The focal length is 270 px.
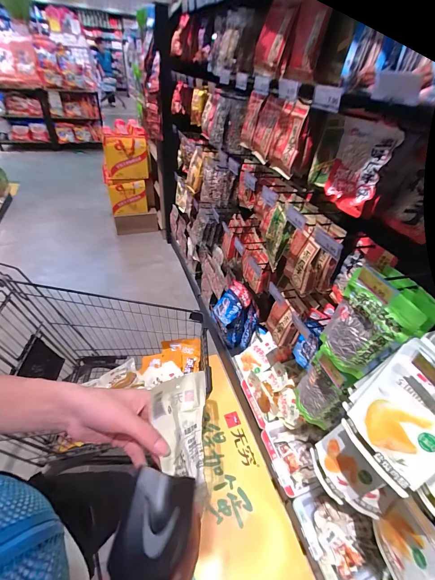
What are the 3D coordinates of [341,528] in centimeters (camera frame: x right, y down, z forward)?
(40.6, 78.4, 88.7)

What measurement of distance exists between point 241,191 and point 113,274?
1190 mm

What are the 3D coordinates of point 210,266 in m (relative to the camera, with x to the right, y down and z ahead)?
(-0.047, -0.162, 1.822)

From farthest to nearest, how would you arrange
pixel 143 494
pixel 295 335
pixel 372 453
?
pixel 295 335 → pixel 372 453 → pixel 143 494

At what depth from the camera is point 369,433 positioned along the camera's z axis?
58.9 cm

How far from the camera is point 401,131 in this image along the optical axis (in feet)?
2.060

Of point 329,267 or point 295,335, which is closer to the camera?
point 329,267

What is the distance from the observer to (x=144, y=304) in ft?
2.985

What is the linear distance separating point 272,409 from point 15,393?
1043 mm

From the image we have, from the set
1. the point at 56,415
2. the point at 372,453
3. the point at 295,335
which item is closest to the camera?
the point at 56,415

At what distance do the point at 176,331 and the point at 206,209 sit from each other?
1.005 meters

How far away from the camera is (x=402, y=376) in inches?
22.14

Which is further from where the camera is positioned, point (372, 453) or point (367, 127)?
point (367, 127)

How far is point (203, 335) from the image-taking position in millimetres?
888

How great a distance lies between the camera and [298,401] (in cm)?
91.0

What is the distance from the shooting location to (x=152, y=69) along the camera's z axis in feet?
5.082

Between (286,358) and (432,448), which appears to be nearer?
(432,448)

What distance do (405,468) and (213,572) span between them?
0.865 metres

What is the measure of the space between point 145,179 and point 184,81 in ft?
2.884

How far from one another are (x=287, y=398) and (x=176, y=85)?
1806 millimetres

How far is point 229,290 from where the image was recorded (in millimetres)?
1595

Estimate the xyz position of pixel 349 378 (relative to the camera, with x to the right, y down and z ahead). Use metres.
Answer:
(0.347, 0.234, 0.708)

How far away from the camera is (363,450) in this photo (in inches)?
23.65
